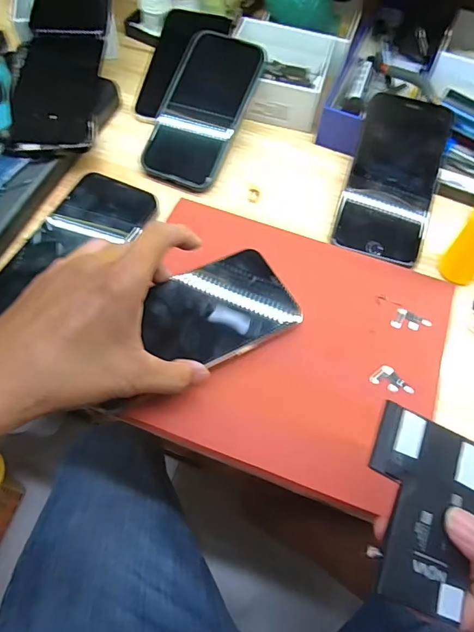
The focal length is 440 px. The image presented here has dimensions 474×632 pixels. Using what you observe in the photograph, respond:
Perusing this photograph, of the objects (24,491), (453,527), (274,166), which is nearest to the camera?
(453,527)

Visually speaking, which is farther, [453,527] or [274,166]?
[274,166]

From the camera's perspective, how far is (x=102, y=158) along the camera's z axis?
1.343ft

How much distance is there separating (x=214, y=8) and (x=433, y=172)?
329 millimetres

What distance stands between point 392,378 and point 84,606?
13.85 inches

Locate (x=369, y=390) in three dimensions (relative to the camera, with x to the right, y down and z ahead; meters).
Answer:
(0.096, 0.054, 0.315)

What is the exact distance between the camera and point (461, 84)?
0.46 m

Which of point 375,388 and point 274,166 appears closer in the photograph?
point 375,388

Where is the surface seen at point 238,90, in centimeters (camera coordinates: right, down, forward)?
(0.2, -20.7, 39.9)

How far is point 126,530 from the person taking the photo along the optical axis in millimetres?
475

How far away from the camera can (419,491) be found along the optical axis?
222 millimetres

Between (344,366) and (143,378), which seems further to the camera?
(344,366)

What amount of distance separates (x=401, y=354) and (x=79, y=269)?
23.5 centimetres

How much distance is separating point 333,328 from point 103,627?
0.34 meters

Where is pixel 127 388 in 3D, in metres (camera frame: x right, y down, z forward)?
(-0.062, 0.041, 0.246)

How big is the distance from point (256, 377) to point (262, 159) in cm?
22.6

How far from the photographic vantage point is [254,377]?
1.036 feet

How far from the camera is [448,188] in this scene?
0.41 m

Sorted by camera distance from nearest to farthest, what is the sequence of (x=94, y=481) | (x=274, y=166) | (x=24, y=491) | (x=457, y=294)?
1. (x=457, y=294)
2. (x=274, y=166)
3. (x=94, y=481)
4. (x=24, y=491)

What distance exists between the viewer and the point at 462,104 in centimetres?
41.6

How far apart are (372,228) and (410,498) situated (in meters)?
0.23

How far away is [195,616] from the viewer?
42.3 centimetres

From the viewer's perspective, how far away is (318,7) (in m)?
0.45
